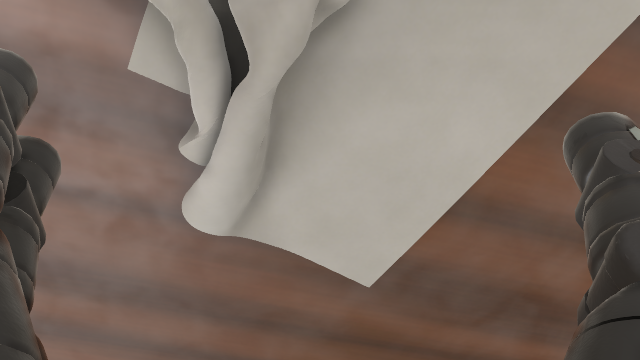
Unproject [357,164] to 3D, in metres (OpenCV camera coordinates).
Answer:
(0.017, -0.007, 0.223)

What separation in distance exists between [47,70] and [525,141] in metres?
0.202

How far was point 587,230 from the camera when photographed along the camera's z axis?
0.327ft

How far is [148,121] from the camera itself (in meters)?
0.210

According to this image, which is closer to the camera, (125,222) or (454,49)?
(454,49)

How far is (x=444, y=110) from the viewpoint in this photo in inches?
8.22

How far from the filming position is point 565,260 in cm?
26.1

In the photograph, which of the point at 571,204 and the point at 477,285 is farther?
the point at 477,285

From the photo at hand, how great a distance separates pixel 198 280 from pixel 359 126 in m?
0.123

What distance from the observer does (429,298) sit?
275mm

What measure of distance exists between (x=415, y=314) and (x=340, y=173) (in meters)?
0.108

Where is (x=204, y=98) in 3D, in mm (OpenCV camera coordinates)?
(-40, -28, 171)

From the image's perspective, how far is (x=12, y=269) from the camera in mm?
66

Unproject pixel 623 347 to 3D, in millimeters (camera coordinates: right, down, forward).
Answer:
(39, 22, 64)

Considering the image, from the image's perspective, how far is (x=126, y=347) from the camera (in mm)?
294

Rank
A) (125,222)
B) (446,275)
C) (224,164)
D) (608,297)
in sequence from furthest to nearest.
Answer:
(446,275) > (125,222) > (224,164) > (608,297)

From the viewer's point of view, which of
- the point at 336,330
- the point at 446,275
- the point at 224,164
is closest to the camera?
the point at 224,164

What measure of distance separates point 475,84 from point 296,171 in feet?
0.279

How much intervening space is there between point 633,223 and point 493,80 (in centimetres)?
12.7

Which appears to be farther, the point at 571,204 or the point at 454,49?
the point at 571,204

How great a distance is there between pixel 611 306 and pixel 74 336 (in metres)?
0.292

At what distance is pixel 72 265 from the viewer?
0.838 feet

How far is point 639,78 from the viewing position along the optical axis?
0.203 metres
